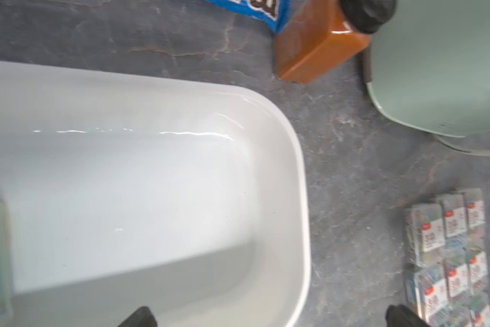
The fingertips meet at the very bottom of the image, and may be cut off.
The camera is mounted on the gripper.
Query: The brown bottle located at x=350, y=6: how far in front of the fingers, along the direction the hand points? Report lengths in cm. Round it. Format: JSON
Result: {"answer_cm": 13}
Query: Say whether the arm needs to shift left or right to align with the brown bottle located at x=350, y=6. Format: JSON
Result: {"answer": "right"}
